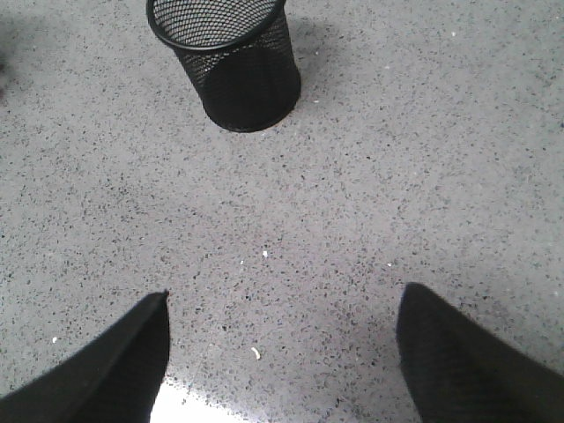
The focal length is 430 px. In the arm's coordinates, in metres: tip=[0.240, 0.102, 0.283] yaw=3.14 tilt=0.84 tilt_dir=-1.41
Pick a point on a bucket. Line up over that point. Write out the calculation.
Bucket: at (231, 62)
Spot straight below the gripper: (337, 373)
Error right in the image ≈ -0.043 m
Error up in the image ≈ 0.173 m
Image right, in the arm's axes = (cos(yaw), sin(yaw)) = (cos(3.14), sin(3.14)) = (-1.000, 0.002)
Image up, in the arm's axes = (-sin(yaw), cos(yaw)) = (-0.002, -1.000)
Move = error right · image right + error up · image up = -0.043 · (-1.000, 0.002) + 0.173 · (-0.002, -1.000) = (0.043, -0.173) m
Target = tip + move = (0.240, 0.102) + (0.043, -0.173) = (0.283, -0.071) m
Length of the move = √(0.043² + (-0.173)²) = 0.178 m
Lined up already (within 0.02 m)? 0.178 ≥ 0.02, so no
